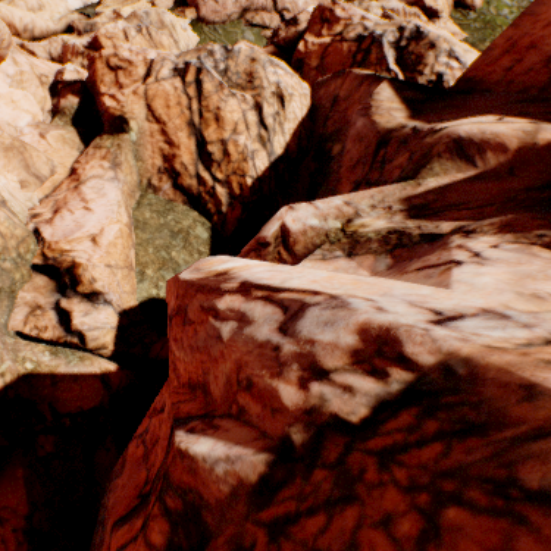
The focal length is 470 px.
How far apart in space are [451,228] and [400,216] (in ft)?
6.26

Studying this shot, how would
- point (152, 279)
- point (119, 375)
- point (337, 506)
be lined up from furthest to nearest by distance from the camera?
point (152, 279)
point (119, 375)
point (337, 506)

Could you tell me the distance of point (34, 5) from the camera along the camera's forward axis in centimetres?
3076

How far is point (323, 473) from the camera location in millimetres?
4888

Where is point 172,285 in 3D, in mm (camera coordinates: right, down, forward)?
(-2164, 212, 9485)

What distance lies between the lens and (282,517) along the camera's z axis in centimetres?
477

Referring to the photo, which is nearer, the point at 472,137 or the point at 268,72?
the point at 472,137

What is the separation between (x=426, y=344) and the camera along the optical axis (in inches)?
231

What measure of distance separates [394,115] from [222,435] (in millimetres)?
17747

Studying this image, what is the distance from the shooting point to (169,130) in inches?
900

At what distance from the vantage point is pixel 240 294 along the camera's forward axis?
7.67 meters

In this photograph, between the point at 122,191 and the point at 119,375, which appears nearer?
the point at 119,375

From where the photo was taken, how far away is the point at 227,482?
5.45m

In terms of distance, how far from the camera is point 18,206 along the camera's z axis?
17946 millimetres

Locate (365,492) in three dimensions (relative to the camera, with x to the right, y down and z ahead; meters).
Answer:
(0.74, 1.88, 4.27)

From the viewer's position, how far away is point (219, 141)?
23.0 m

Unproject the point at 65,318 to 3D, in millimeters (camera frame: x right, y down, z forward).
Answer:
(-7522, 1525, 15781)

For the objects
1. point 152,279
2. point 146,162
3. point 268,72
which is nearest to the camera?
point 152,279

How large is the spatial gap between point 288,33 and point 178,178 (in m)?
16.8

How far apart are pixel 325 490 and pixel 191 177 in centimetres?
2016

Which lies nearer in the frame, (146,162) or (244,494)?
(244,494)

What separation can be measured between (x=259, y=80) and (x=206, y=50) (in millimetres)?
3260

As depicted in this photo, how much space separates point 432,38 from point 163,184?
17.9m
